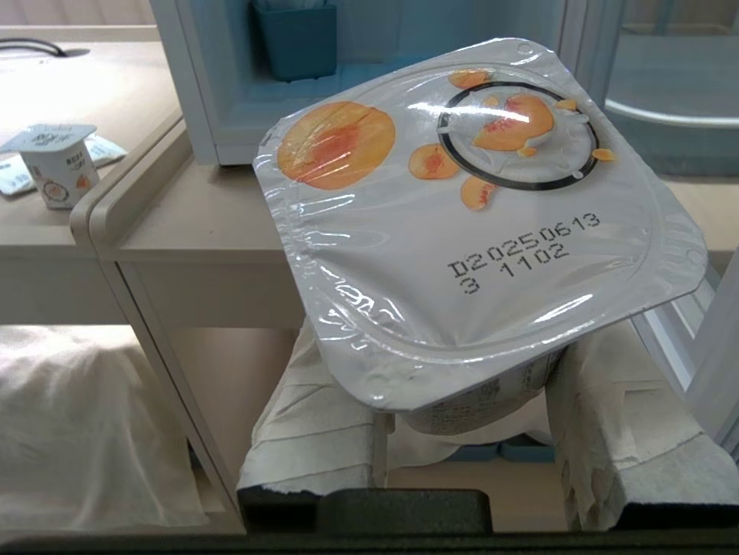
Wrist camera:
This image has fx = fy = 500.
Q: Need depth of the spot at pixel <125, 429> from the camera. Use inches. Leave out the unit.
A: 29.3
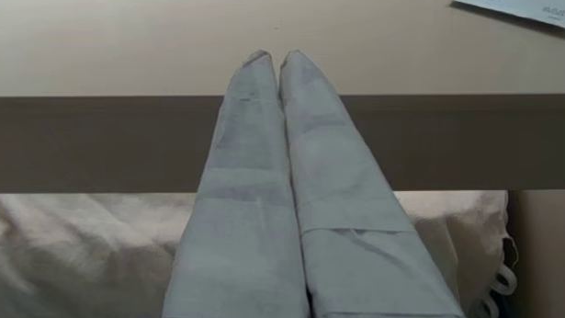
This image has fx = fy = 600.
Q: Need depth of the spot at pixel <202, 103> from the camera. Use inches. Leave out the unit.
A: 16.2
